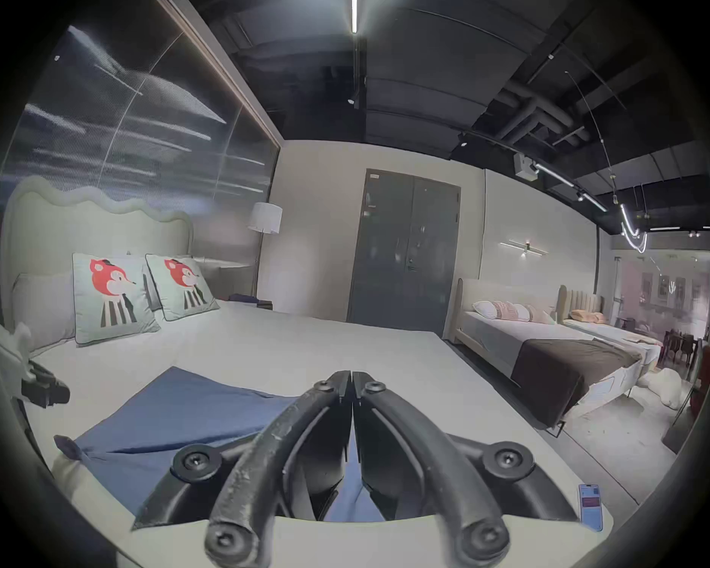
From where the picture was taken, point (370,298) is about 116.6in away.
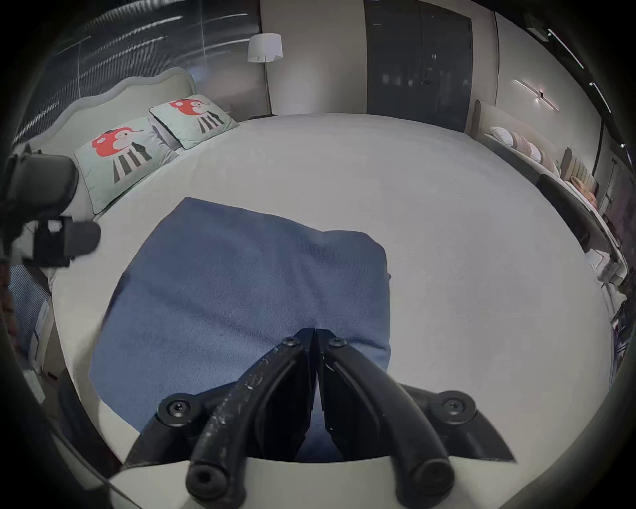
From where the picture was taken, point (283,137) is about 19.2in away.
